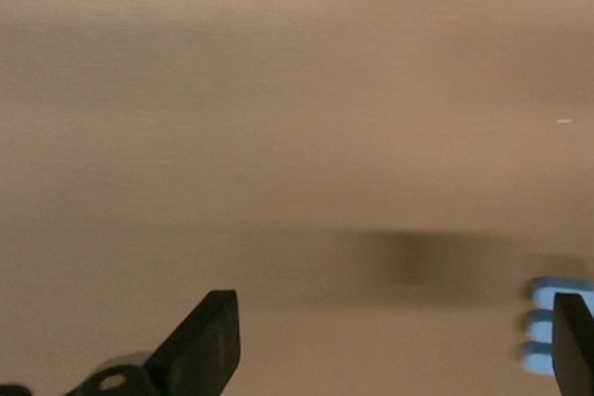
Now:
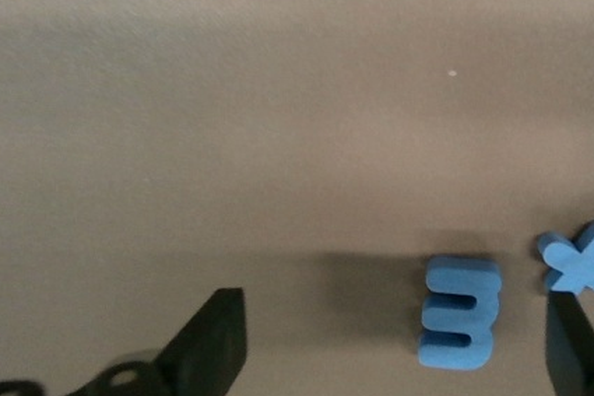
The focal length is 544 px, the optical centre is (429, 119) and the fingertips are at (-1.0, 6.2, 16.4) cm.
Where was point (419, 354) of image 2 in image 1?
[526, 361]
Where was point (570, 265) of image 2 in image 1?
out of view
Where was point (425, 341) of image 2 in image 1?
[533, 350]
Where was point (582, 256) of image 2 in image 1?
out of view
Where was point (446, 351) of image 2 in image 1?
[548, 360]
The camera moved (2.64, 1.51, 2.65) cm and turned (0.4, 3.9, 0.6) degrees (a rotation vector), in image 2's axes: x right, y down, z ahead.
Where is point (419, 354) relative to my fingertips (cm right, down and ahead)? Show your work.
Same point in image 1: (526, 361)
Lens distortion: small
With the camera's turn undone = (526, 361) rotated by (-0.4, -3.9, -0.6) degrees = (491, 362)
Parallax in x = 491 - 419 = 72 px
Pixels from centre = 491 - 429 = 62 px
Depth = (focal length × move right - pixels from centre × move ahead) / parallax = (544 × 2.64 - 62 × 2.65) / 72 = (1436.16 - 164.3) / 72 = 1271.86 / 72 = 17.7 cm
Right of the camera = (x - centre x) × depth / focal length = (419 - 429) × 17.7 / 544 = -0.3 cm
Down from the camera = (y - centre y) × depth / focal length = (354 - 119) × 17.7 / 544 = 7.6 cm
From the fingertips = (right, down, depth) - fingertips = (-0.3, 7.6, 17.7) - (-1.0, 6.2, 16.4) = (0.7, 1.4, 1.3) cm
Between the fingers? maybe
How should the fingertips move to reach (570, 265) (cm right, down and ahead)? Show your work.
Same point in image 1: out of view, so can't triangulate
Depth by eye ≈ 16.7 cm
Right of the camera = (x - centre x) × depth / focal length = (570 - 429) × 16.7 / 544 = 4.3 cm
Down from the camera = (y - centre y) × depth / focal length = (265 - 119) × 16.7 / 544 = 4.5 cm
From the fingertips = (right, down, depth) - fingertips = (4.3, 4.5, 16.7) - (-1.0, 6.2, 16.4) = (5.3, -1.7, 0.3) cm
Between the fingers? no
